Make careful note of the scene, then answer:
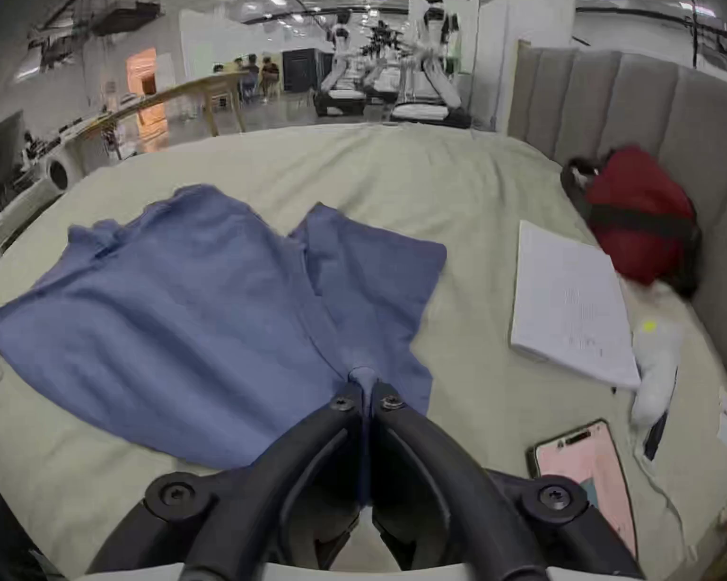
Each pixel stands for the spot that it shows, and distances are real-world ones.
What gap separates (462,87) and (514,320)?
169.47 inches

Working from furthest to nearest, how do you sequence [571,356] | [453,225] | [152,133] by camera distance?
1. [152,133]
2. [453,225]
3. [571,356]

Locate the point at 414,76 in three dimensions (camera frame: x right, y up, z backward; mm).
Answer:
(742, 3139, -3076)

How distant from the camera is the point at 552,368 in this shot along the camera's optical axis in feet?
0.591

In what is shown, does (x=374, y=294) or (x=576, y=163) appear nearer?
(x=374, y=294)

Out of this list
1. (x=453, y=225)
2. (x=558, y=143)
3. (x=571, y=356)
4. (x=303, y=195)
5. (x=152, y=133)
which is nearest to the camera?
(x=571, y=356)

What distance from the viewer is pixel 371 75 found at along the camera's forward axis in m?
3.621

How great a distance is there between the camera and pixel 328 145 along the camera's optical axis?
0.596 meters

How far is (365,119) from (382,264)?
3.498 m

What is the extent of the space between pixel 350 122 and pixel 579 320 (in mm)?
3459

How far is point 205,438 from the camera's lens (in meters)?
0.129

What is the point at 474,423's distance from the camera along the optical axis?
15.9 cm

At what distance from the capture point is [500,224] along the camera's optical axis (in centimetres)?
32.7

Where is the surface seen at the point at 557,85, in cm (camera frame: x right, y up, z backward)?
(51.3, 53.0, -43.6)

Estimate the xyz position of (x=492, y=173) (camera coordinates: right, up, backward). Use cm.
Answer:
(25.7, 23.1, -46.1)

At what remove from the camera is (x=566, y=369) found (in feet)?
0.581

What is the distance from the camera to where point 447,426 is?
0.160 m

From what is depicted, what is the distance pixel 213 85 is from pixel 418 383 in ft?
6.959

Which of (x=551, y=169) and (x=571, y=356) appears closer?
(x=571, y=356)

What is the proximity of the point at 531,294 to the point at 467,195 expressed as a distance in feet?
0.705

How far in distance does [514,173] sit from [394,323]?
47.7 cm

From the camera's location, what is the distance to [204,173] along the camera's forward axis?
1.690 ft

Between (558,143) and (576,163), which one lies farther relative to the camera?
(558,143)
